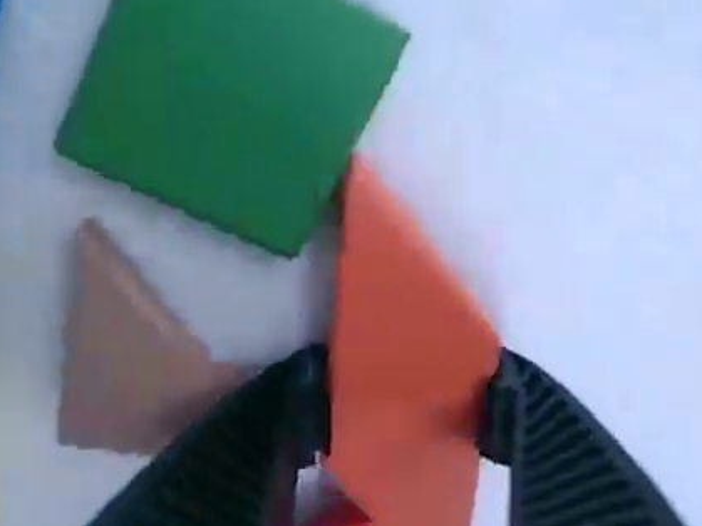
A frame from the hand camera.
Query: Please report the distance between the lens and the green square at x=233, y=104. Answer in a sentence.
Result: In this image, the depth of the green square at x=233, y=104 is roughly 98 mm.
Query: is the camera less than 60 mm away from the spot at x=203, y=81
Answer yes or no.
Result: no
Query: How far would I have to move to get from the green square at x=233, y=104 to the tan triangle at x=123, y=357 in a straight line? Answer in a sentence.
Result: The direct distance between the green square at x=233, y=104 and the tan triangle at x=123, y=357 works out to 39 mm.
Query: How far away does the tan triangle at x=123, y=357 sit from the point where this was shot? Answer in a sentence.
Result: The distance from the camera to the tan triangle at x=123, y=357 is 108 mm.
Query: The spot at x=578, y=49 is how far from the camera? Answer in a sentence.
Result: Seen from the camera, the spot at x=578, y=49 lies at a depth of 101 mm.
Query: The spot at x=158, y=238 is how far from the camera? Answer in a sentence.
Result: The estimated depth of the spot at x=158, y=238 from the camera is 110 mm.
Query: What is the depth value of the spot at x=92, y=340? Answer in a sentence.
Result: Along the camera's viewing axis, the spot at x=92, y=340 is 108 mm out.
